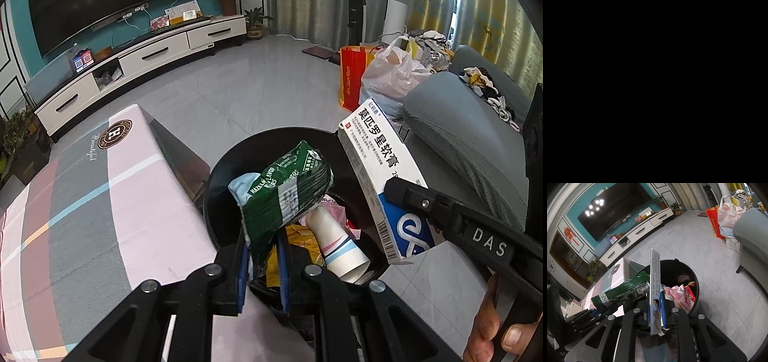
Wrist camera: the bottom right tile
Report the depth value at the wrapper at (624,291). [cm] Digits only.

15.4

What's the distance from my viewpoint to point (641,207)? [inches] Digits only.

61.7

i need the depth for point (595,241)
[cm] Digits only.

161.6

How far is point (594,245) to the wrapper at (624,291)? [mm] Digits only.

2254

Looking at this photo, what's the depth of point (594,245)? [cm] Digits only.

166.1

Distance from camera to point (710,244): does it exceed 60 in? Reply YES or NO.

NO

